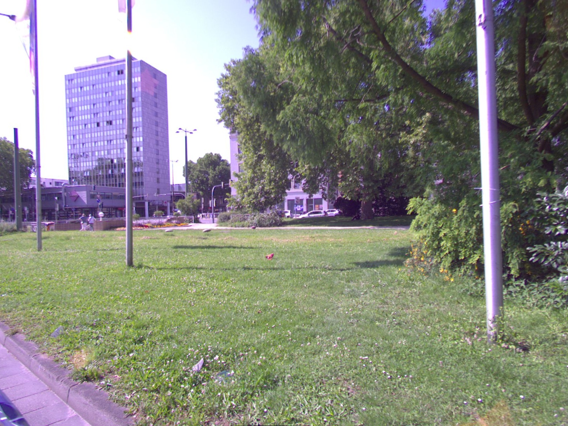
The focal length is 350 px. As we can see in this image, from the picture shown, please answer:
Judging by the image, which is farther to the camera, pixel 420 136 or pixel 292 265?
pixel 420 136

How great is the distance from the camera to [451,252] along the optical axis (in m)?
5.98

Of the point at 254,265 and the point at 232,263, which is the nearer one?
the point at 254,265

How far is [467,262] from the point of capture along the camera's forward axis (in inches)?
228

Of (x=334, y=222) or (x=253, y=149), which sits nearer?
(x=253, y=149)

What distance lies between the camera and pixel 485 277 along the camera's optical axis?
17.8 ft

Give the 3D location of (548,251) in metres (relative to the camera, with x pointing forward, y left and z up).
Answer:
(4.06, -2.93, -0.42)

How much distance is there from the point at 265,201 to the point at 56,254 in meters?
24.3

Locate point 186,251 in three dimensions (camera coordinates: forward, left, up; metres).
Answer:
(11.23, 3.13, -1.19)

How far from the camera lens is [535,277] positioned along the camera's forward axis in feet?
16.7

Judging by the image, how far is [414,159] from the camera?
78.2 feet

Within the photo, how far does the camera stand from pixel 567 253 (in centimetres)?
433

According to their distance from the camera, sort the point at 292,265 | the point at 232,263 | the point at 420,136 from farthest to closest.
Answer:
1. the point at 420,136
2. the point at 232,263
3. the point at 292,265

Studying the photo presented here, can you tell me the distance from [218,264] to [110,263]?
2.97m

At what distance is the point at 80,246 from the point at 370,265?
11.6 metres

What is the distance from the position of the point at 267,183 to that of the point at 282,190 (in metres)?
3.54

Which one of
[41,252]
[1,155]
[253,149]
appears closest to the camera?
[41,252]

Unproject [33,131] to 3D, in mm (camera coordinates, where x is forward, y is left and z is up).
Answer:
(12699, 9262, 2918)

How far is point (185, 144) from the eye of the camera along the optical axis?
49.4 meters

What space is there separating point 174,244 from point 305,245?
5.08 m

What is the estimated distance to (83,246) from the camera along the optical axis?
1374cm

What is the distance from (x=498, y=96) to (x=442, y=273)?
329 cm

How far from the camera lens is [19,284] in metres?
6.75
